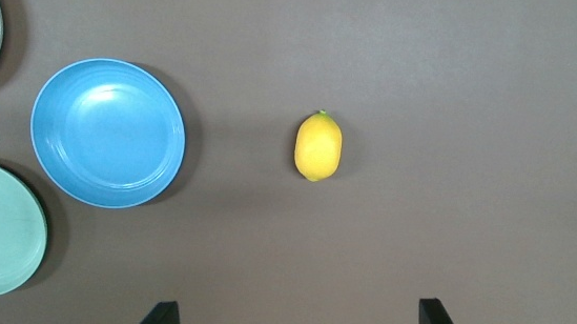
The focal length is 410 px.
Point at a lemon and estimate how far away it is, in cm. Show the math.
Location: (317, 147)
Opposite edges: (317, 112), (317, 180)
Size in pixels = 180 - 112 = 68 px
Real size ~ 9.0 cm
Depth = focal length * real size / size in pixels = 410 * 9.0 / 68 = 54.3 cm
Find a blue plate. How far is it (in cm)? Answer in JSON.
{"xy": [108, 132], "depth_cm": 55.5}
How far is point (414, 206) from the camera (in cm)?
59.6
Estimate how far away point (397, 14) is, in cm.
54.4
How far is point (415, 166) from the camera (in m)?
0.58
